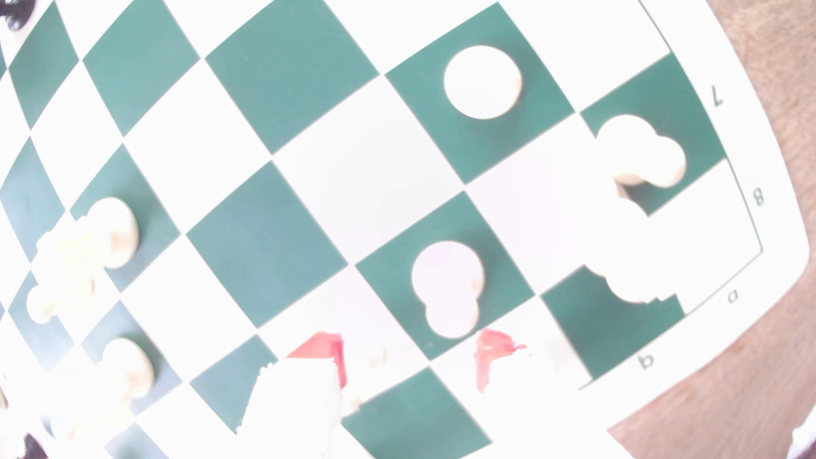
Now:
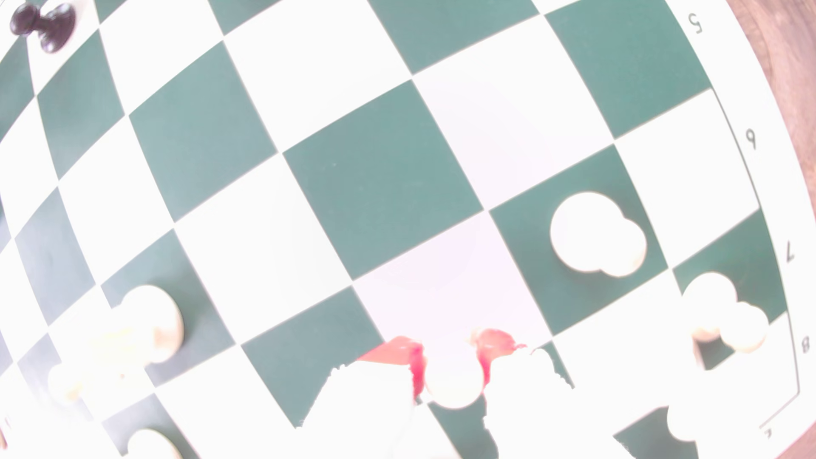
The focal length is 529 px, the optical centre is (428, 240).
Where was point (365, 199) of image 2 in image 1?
[275, 81]
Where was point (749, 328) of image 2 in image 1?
[659, 156]
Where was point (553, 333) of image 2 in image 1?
[465, 182]
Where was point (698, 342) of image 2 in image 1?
[623, 185]
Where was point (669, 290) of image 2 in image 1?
[580, 133]
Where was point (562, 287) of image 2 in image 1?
[465, 137]
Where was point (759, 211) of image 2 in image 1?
[670, 55]
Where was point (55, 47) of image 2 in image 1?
[20, 25]
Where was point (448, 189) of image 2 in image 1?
[345, 61]
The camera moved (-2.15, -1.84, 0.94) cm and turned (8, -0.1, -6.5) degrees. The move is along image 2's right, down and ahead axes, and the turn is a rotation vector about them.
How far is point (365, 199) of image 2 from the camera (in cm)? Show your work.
In image 1: (275, 81)
Lens distortion: too large to triangulate
Depth by eye ≈ 12.5 cm
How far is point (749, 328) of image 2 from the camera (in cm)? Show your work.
In image 1: (659, 156)
Lens distortion: too large to triangulate
Depth by eye ≈ 9.8 cm
